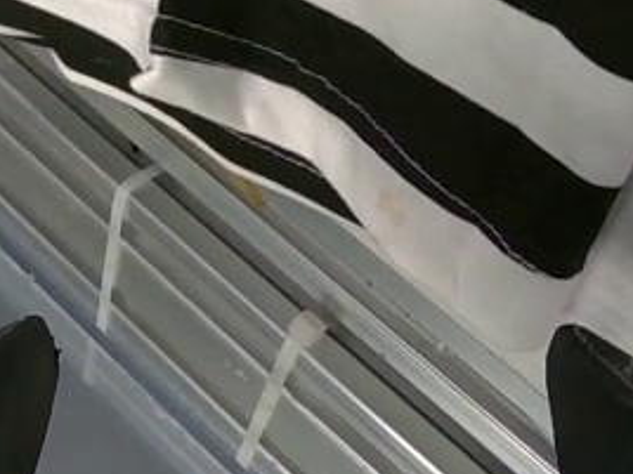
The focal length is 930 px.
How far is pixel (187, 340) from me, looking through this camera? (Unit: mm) 281
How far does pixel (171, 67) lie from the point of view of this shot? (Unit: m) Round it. 0.18
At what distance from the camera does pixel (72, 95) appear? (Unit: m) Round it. 0.27
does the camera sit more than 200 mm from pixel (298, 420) yes
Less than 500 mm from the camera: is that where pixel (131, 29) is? yes
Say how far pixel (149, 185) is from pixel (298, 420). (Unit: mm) 78
